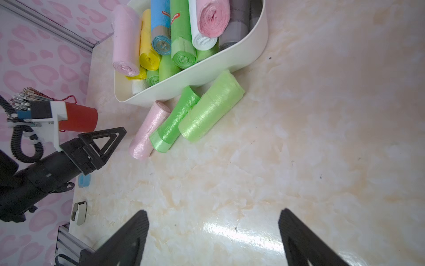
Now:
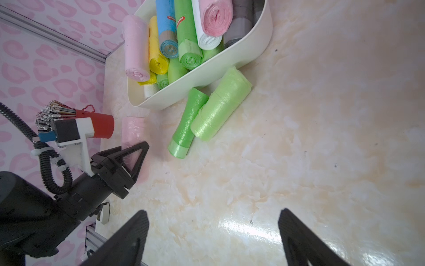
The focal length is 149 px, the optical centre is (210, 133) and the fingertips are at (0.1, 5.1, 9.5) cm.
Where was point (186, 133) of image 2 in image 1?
[172, 130]
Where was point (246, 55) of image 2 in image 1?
[240, 60]
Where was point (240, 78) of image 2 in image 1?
[233, 82]
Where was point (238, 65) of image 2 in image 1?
[231, 69]
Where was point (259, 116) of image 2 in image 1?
[250, 122]
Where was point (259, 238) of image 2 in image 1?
[243, 246]
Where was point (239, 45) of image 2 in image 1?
[234, 50]
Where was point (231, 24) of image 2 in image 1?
[227, 26]
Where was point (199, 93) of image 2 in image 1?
[191, 93]
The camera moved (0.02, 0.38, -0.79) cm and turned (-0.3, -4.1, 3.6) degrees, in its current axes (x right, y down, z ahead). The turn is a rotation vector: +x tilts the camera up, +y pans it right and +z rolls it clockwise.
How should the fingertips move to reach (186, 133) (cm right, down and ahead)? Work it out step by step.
In image 1: (172, 130)
Lens distortion: small
With the camera's turn undone = (172, 130) rotated by (0.3, 4.1, -3.6) degrees = (183, 131)
Disparity in x = 183 − 186 = -3 px, too small to triangulate
Depth ≈ 32.4 cm
Right of the camera ≈ -5.1 cm
Down from the camera ≈ -0.1 cm
Offset = (right, down, depth) − fingertips = (-5.1, -0.1, 32.4) − (0.1, 5.1, 9.5) = (-5.2, -5.2, 22.9) cm
Is that point where the fingertips would close? no
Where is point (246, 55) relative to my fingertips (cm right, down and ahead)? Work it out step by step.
In image 1: (240, 60)
Lens distortion: small
With the camera's turn undone = (240, 60) rotated by (0.3, 4.1, -3.6) degrees = (247, 56)
Disparity in x = 247 − 246 = 1 px, too small to triangulate
Depth ≈ 25.6 cm
Right of the camera ≈ 6.2 cm
Down from the camera ≈ -12.4 cm
Offset = (right, down, depth) − fingertips = (6.2, -12.4, 25.6) − (0.1, 5.1, 9.5) = (6.1, -17.5, 16.1) cm
Is that point where the fingertips would close? no
